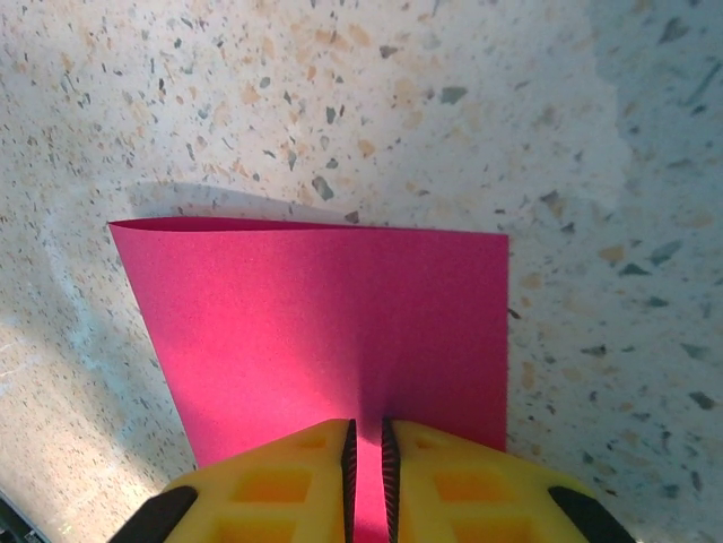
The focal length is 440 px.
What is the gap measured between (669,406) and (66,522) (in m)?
0.399

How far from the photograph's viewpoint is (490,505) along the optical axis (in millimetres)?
58

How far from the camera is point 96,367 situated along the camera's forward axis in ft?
0.566

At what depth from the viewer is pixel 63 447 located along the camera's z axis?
9.67 inches

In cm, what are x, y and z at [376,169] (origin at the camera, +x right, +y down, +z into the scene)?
(0.2, -1.7, 7.2)

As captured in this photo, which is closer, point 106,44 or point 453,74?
point 453,74

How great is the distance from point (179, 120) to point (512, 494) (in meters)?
0.093

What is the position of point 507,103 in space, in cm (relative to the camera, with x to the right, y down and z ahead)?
(1.9, -2.2, 5.7)

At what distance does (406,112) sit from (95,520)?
1.035 ft

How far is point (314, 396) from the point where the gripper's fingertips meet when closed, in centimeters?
1.5

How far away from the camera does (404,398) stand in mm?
85

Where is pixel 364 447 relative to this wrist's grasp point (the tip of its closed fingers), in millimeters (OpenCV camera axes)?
(-1, 3, 4)

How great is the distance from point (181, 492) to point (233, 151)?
6.1cm

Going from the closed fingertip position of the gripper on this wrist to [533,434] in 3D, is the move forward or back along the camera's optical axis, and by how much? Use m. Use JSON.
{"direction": "back", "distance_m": 0.019}

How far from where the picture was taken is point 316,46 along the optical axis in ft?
0.228

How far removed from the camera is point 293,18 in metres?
0.070

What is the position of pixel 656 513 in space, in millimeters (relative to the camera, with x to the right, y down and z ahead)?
(45, 36, 67)

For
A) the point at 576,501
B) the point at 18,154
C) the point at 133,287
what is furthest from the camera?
the point at 18,154

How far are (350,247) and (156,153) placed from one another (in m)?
0.056

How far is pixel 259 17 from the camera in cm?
7.3

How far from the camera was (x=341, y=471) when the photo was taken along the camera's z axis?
68mm

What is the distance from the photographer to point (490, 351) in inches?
2.84

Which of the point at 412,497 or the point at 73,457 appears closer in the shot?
the point at 412,497

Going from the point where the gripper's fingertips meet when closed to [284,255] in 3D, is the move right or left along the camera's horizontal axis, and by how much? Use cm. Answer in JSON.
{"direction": "left", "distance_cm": 1.7}

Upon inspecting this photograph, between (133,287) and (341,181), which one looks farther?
(133,287)

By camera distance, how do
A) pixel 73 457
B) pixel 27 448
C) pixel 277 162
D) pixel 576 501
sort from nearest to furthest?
pixel 576 501 < pixel 277 162 < pixel 73 457 < pixel 27 448
